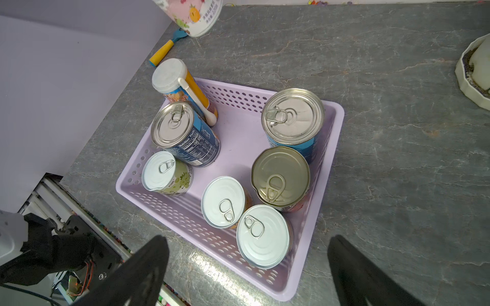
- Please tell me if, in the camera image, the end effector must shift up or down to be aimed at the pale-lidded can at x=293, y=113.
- up
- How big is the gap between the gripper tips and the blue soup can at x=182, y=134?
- 223 millimeters
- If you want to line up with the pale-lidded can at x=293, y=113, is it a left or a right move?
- right
